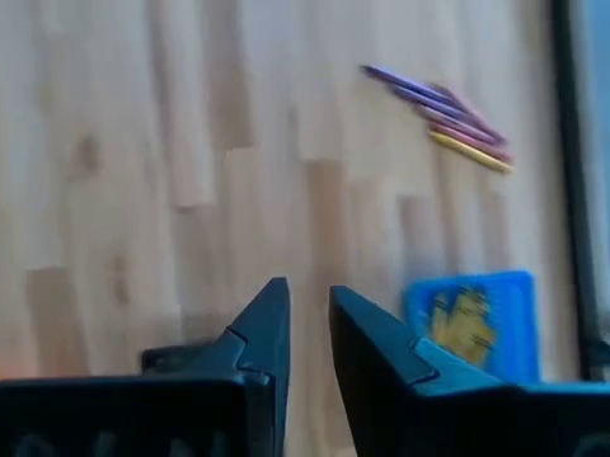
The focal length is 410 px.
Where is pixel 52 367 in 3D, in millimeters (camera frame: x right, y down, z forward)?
(-230, 127, 359)

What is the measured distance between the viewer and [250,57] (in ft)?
1.273

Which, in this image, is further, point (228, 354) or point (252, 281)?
point (252, 281)

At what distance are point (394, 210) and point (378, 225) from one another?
2.3cm

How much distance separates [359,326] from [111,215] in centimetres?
34.3

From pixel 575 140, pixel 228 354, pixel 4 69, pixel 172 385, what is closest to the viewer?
pixel 172 385

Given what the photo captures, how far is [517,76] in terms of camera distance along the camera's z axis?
0.440 m

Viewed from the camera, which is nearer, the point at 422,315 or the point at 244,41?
the point at 244,41

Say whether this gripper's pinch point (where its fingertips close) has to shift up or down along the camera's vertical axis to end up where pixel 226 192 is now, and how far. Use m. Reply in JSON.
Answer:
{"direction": "up", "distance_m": 0.053}

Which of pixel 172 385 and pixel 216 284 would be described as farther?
pixel 216 284

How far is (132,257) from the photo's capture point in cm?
37.1

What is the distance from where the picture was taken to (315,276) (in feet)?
1.325

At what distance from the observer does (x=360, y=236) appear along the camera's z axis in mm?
412

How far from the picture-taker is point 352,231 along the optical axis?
41.0 centimetres

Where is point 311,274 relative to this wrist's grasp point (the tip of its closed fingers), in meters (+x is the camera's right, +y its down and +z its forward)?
(0.002, 0.027, 0.294)

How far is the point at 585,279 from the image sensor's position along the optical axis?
0.444m

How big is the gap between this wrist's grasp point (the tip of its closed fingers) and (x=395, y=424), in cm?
4.7

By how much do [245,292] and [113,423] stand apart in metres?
0.361

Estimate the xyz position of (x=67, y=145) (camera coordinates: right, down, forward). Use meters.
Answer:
(-0.214, -0.075, 0.358)

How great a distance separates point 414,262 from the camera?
42.3cm

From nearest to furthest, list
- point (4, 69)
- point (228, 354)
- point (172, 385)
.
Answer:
point (172, 385)
point (228, 354)
point (4, 69)

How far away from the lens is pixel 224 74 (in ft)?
1.259

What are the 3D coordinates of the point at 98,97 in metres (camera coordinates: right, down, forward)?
(-0.188, -0.120, 0.362)

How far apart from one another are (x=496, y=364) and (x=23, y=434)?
1.525 feet

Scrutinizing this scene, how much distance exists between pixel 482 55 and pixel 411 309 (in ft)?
0.887

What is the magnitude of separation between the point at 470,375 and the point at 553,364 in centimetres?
47.3

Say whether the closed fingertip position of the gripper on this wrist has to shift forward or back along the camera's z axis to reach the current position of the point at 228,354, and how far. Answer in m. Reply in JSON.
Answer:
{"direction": "back", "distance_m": 0.044}
